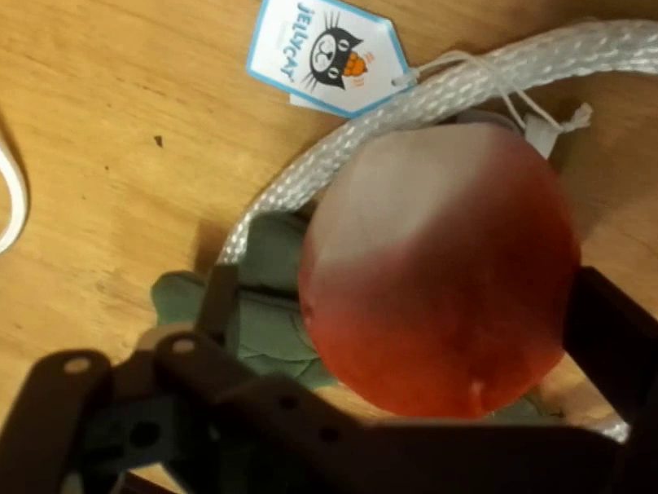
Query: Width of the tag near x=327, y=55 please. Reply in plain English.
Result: The tag near x=327, y=55 is roughly 1.4 in across.
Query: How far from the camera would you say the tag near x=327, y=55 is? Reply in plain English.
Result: The distance between the lens and the tag near x=327, y=55 is 7.4 in.
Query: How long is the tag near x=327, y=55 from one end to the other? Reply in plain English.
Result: The estimate for the length of the tag near x=327, y=55 is 2.0 in.
